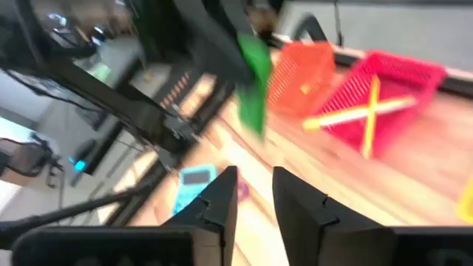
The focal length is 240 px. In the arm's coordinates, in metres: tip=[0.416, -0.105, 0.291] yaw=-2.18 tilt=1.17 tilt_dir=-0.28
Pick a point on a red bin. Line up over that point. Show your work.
Red bin: at (388, 84)
Where the gripper would land: below the picture
Gap right in the picture ≈ 0.100 m
Gap up in the picture ≈ 0.257 m
Picture right, in the arm's axes = (cos(yaw), sin(yaw)) = (cos(-2.18), sin(-2.18)) = (-0.572, -0.820)
Picture up, in the arm's axes = (-sin(yaw), cos(yaw)) = (0.820, -0.572)
Move = gap right * picture right + gap up * picture up = 0.100 * (-0.572, -0.820) + 0.257 * (0.820, -0.572) = (0.154, -0.229) m
New position = tip + move = (0.416, -0.105) + (0.154, -0.229) = (0.570, -0.334) m
Distance to move = sqrt(0.154^2 + (-0.229)^2) = 0.276 m
Lined up to begin with (within 0.02 m)? 0.276 >= 0.02, so no
